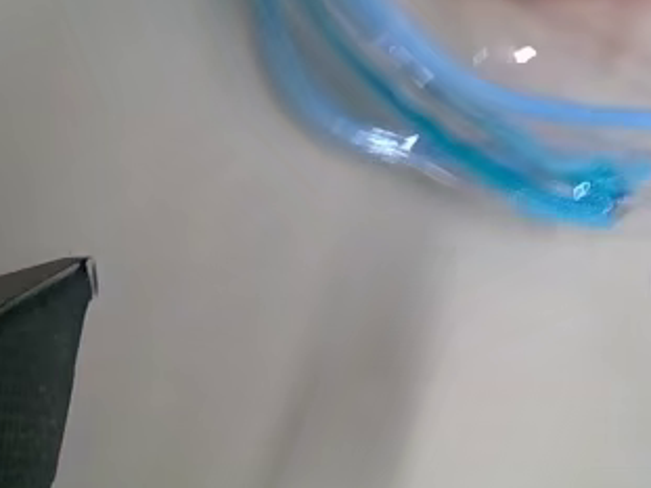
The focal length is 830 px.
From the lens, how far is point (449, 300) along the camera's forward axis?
0.533 ft

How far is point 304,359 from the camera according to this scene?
15.1cm

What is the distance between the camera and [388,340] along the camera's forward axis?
6.19 inches

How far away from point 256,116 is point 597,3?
79 millimetres

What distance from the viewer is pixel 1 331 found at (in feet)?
0.242

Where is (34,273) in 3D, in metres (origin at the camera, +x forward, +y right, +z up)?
(0.095, -0.034, -0.003)

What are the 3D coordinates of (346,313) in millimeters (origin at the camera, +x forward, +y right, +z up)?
(156, 4, -13)

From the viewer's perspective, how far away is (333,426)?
5.89 inches

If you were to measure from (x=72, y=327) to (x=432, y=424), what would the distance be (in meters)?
0.081

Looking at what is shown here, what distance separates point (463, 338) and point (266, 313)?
0.128 feet

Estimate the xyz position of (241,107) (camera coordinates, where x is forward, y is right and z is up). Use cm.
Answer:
(15.9, -1.6, 2.7)

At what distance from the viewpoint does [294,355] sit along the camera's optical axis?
0.493 feet

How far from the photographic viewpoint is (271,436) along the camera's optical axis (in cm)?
14.5

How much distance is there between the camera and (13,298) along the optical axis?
0.078 m

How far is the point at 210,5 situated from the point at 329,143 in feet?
0.119

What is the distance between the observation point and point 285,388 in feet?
0.486
